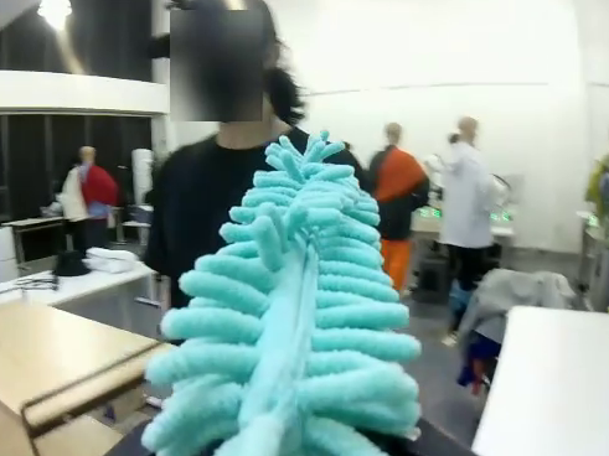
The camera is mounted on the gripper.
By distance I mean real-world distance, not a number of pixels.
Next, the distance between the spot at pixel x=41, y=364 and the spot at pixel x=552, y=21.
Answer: Roughly 19.8 feet.
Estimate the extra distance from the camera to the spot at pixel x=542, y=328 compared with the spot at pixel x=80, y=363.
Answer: Roughly 2.8 feet.
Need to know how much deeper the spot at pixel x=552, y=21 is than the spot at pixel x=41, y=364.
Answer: Roughly 13.7 feet.
